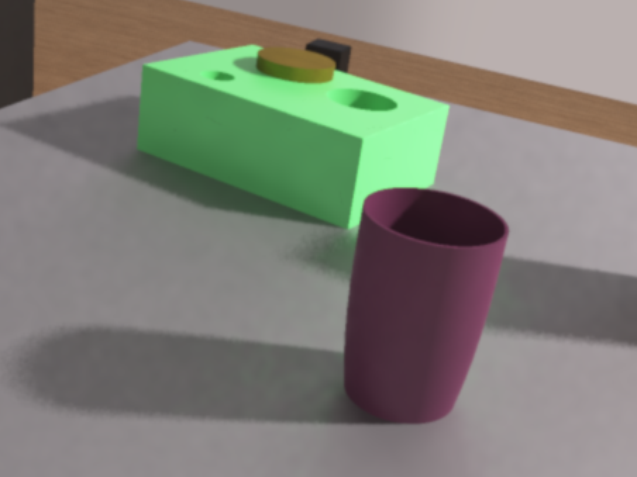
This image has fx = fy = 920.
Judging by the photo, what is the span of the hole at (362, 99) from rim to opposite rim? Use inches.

1.6 in

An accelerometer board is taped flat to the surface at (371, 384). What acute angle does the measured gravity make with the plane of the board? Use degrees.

7°

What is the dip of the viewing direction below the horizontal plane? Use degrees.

24°

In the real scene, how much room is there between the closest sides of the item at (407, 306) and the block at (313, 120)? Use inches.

4.8 in

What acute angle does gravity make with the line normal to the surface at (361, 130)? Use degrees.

1°

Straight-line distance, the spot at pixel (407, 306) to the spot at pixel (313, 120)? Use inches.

7.6 in

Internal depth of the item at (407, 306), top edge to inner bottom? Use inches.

2.6 in

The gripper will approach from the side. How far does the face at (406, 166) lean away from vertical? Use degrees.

0°

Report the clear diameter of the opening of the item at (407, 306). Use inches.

2.0 in

